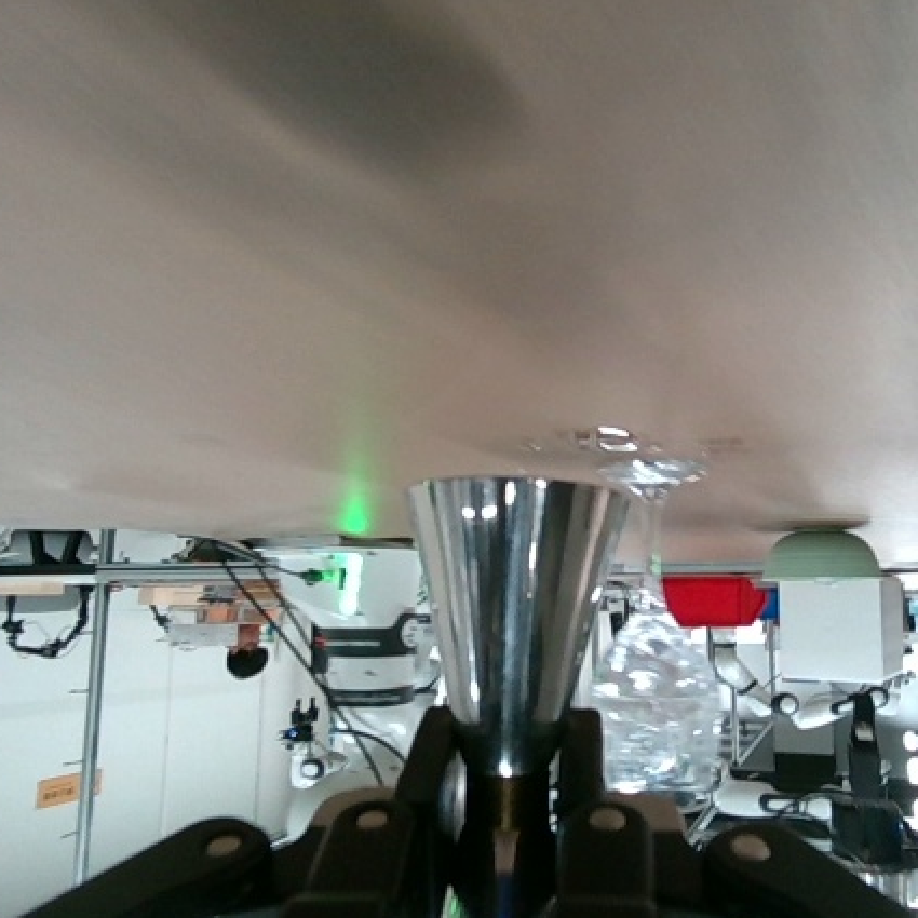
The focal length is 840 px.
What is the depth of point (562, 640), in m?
0.14
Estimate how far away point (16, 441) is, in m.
0.42
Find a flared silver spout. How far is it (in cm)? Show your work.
Position in the image: (515, 547)
Edges: (518, 478), (518, 774)
Apparent size = 774 - 478 = 296 px
Real size ~ 4.7 cm
Depth = focal length * real size / apparent size = 840 * 4.7 / 296 = 13.3 cm
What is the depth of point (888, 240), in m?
0.19
